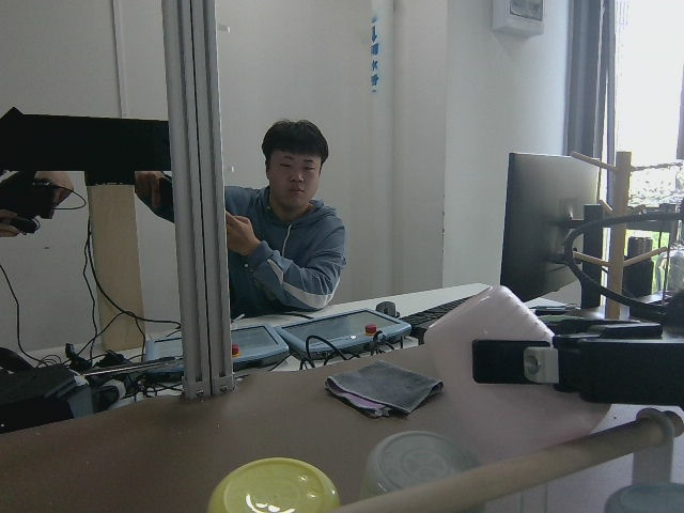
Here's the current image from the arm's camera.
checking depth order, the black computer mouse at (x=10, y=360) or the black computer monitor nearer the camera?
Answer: black computer mouse
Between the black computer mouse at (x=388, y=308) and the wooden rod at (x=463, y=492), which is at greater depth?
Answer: black computer mouse
